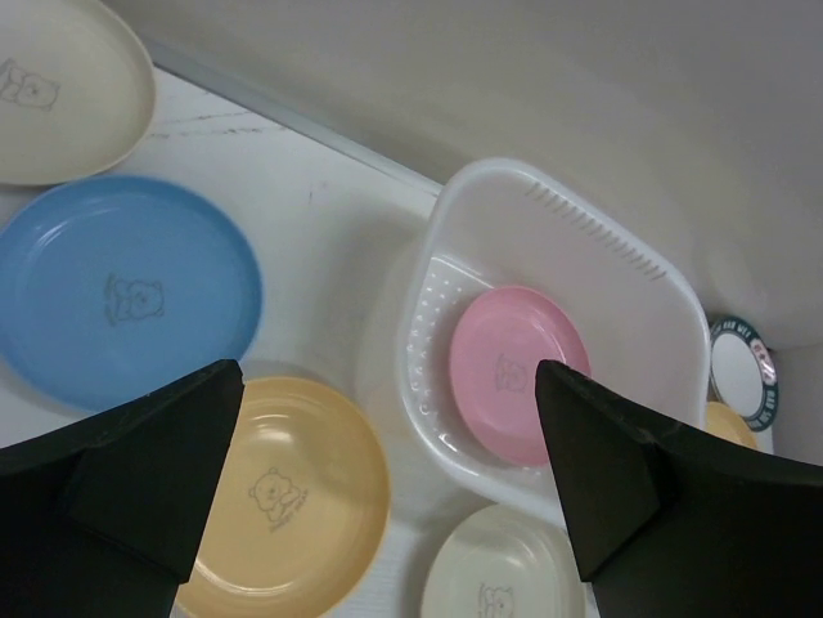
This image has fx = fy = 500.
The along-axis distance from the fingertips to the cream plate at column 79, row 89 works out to thirty-four centimetres.
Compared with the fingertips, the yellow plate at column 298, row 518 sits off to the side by nine centimetres left.
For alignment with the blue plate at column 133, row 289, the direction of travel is left.
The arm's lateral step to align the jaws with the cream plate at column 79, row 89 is twenty-eight centimetres left.
